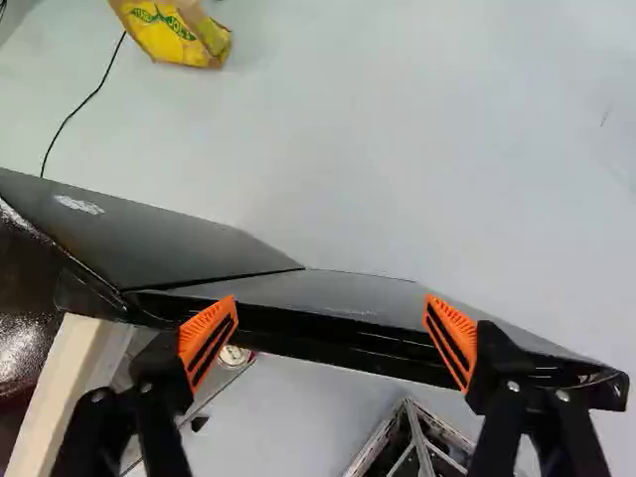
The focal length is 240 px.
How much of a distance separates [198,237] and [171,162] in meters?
0.849

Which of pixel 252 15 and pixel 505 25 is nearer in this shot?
pixel 505 25

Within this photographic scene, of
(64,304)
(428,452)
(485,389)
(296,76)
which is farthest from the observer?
(296,76)

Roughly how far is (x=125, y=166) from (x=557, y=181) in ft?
6.525

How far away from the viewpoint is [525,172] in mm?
927

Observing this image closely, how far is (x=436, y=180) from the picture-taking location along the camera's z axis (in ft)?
3.200

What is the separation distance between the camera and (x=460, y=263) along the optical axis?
93.9cm

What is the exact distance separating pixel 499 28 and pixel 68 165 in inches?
89.51

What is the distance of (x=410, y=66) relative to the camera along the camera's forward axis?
3.354ft

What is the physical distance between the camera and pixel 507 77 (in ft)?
3.151

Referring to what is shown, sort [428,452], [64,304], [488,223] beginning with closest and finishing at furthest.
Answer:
[64,304] < [428,452] < [488,223]

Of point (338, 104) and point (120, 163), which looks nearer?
point (338, 104)

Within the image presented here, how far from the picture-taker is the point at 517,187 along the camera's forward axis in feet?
3.046

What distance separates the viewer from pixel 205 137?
1.161 m

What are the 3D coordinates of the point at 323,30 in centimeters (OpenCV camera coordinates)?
(-2.0, -102.1, 109.6)

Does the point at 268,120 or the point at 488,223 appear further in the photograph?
the point at 268,120

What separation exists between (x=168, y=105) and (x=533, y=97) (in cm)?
168.0

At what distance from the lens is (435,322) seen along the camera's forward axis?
0.162m

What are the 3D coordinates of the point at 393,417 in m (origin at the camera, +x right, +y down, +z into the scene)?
(0.245, 0.636, 0.887)

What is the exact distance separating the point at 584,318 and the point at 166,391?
1.298m

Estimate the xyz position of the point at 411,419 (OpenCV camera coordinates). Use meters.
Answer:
(0.262, 0.534, 0.736)

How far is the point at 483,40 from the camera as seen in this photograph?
3.223ft

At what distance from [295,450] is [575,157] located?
1632 millimetres
